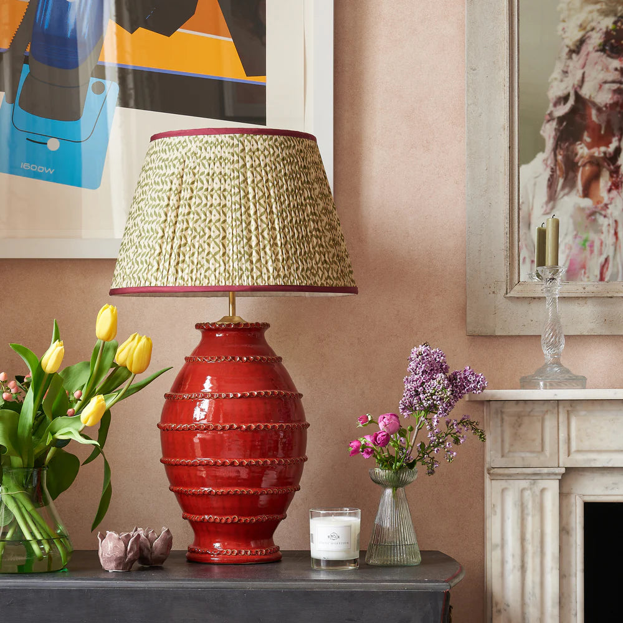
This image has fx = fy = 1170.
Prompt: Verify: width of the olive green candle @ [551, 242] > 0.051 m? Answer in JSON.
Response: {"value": false}

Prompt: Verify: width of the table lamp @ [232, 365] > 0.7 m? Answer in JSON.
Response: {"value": false}

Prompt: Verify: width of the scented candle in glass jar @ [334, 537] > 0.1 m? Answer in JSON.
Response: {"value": false}

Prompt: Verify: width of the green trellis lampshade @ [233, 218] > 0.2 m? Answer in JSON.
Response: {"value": true}

